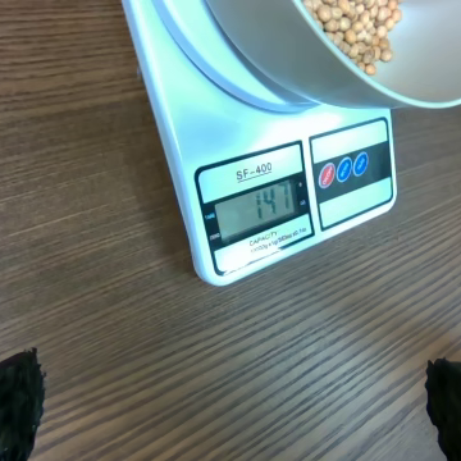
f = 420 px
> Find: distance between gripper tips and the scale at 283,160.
14.4 cm
